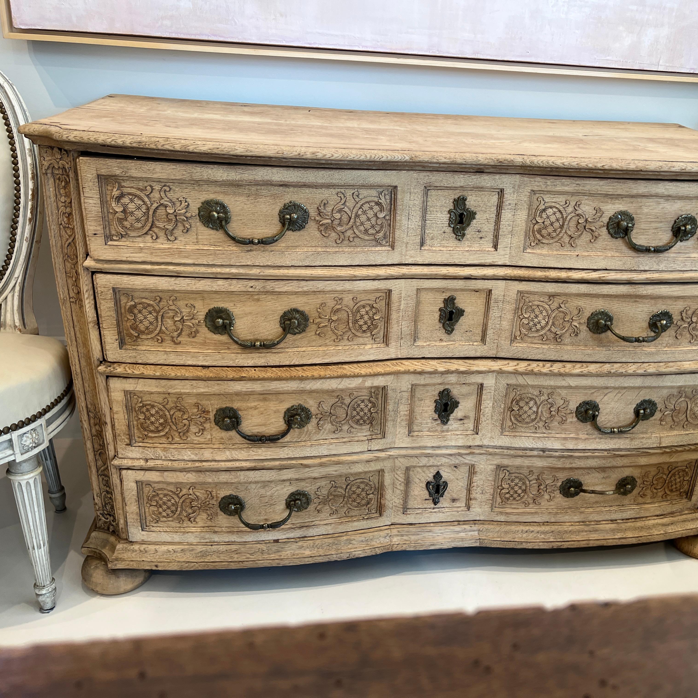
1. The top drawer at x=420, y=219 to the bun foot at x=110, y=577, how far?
Approximately 0.90 m.
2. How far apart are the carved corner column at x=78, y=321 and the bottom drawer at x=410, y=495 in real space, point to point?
Approximately 0.69 m.
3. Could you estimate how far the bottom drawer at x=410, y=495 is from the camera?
Approximately 1.87 m.
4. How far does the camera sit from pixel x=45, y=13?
Approximately 1.84 m.
